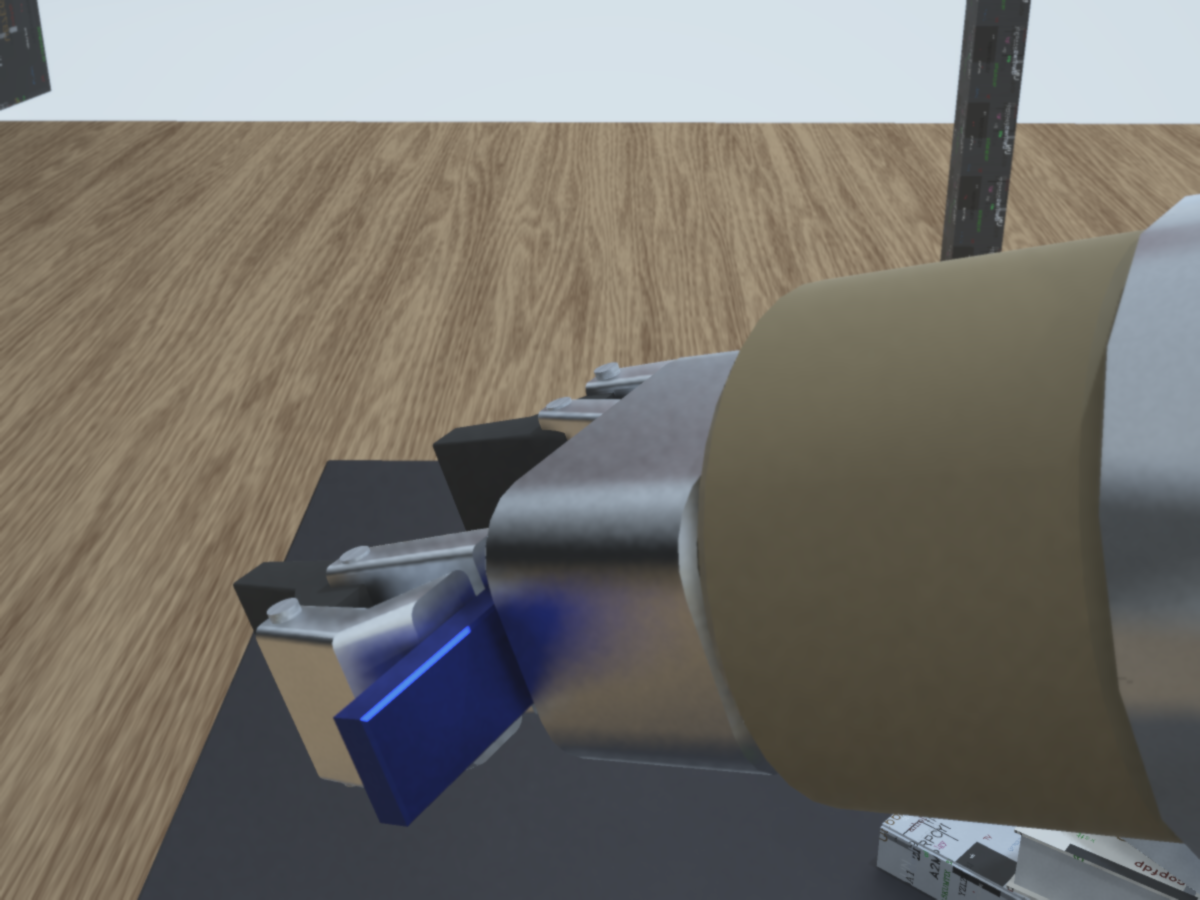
**Estimate depth: pixel (231,741). I need it in inches.**
22.3 inches.

**How far is pixel (1091,377) from me, looking through this camera? I need it in inches.**
5.7 inches.

**Please compute the straight-line distance between pixel (760,495) and pixel (975,140). I need it in inches.**
57.8 inches.

**What's the depth of pixel (1132,887) in this frame? I need it in inches.**
15.7 inches.

**Report the depth value at pixel (760,495). I need it in inches.**
6.5 inches.

**Tell me the distance from the viewpoint to pixel (1022,663). I need it in inches.**
5.8 inches.

